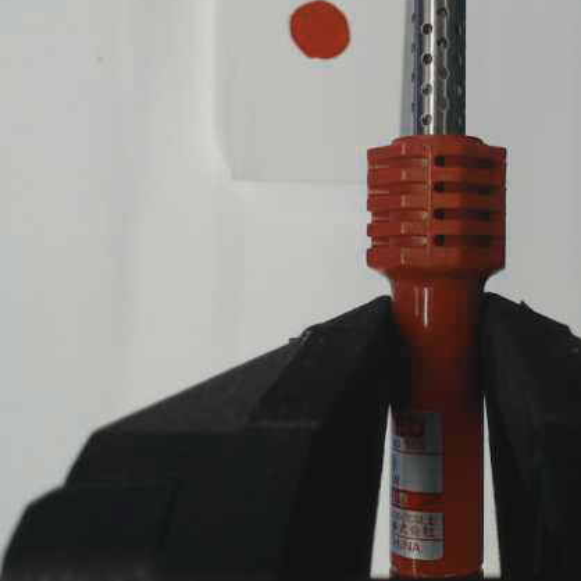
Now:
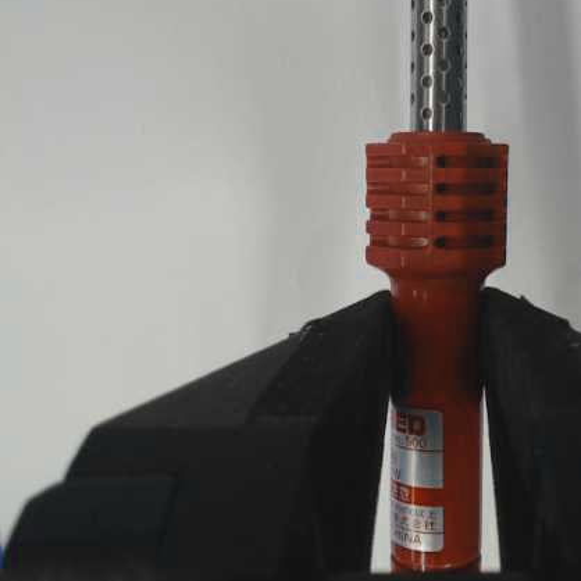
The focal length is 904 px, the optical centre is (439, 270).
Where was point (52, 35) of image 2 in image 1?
[101, 226]
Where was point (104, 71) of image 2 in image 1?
[131, 249]
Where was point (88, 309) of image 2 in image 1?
[103, 400]
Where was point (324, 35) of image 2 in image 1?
[271, 232]
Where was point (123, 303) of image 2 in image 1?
[127, 397]
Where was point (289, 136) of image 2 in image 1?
[245, 293]
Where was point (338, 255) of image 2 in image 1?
hidden
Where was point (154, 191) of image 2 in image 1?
[155, 324]
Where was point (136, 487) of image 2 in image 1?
on the gripper
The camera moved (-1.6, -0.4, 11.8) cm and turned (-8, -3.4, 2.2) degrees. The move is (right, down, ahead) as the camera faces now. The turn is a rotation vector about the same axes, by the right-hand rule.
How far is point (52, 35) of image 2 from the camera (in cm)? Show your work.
Match in image 1: (101, 226)
Lens distortion: small
Corrected for the turn = (101, 226) rotated by (8, 3.4, -2.2) degrees = (152, 112)
Disparity in x = 152 - 52 = 100 px
Pixels from centre = 152 - 439 = -287 px
Depth = (focal length * move right - pixels from centre * move ahead) / disparity = (904 * (-1.6) - (-287) * 11.8) / 100 = (-1446.4 - (-3386.6)) / 100 = 1940.2 / 100 = 19.4 cm
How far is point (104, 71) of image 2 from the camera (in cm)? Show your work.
Match in image 1: (131, 249)
Lens distortion: small
Corrected for the turn = (131, 249) rotated by (8, 3.4, -2.2) degrees = (184, 134)
Disparity in x = 184 - 104 = 80 px
Pixels from centre = 184 - 439 = -255 px
Depth = (focal length * move right - pixels from centre * move ahead) / disparity = (904 * (-1.6) - (-255) * 11.8) / 80 = (-1446.4 - (-3009)) / 80 = 1562.6 / 80 = 19.5 cm
